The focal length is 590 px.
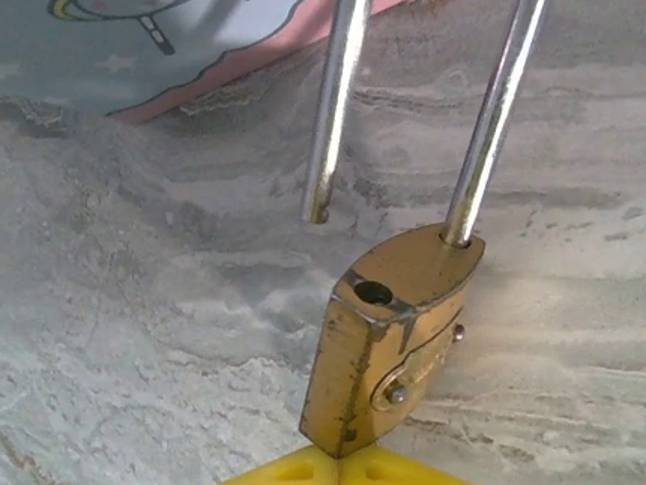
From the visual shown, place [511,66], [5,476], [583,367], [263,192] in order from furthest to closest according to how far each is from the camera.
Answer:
[5,476]
[263,192]
[583,367]
[511,66]

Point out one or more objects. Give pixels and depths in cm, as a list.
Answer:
- steel shackle (502, 75): 7.2 cm
- marbled table (66, 391): 14.5 cm

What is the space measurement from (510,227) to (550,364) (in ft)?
0.07

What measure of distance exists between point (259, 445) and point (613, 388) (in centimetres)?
6.8

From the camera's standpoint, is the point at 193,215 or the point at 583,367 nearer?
the point at 583,367

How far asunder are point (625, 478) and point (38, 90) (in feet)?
0.38

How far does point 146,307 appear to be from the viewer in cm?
13.3

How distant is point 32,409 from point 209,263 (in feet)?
0.23

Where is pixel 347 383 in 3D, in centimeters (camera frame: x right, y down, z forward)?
(0.3, 1.8, 7.7)

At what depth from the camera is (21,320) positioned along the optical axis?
0.15 metres

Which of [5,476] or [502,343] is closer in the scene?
[502,343]

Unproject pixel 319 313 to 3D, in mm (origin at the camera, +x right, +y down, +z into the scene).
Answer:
(-1, 14, 113)

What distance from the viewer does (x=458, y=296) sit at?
0.08 m

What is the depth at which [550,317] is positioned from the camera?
0.09 metres

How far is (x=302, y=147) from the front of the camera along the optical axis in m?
0.12

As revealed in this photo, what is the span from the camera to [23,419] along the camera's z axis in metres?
0.15

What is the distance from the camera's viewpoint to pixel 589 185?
0.09 meters

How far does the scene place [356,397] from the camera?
7.7cm
